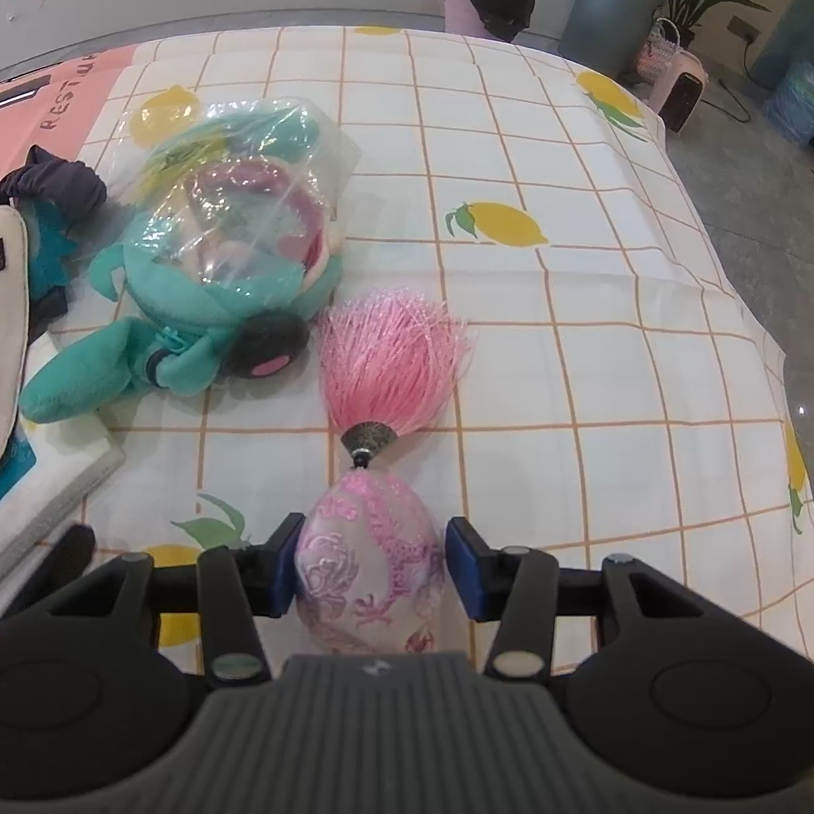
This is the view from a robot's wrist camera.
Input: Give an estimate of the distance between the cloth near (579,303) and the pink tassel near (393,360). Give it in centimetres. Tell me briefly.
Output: Straight-line distance, the cloth near (579,303) to the pink tassel near (393,360): 9.7 cm.
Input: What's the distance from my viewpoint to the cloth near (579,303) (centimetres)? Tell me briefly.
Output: In this image, the depth of the cloth near (579,303) is roughly 20.3 cm.
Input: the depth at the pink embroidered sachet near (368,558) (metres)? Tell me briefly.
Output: The pink embroidered sachet near (368,558) lies at roughly 0.103 m from the camera.
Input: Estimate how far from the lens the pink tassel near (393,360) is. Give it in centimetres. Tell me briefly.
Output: The pink tassel near (393,360) is at a depth of 17.2 cm.
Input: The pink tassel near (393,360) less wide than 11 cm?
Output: yep
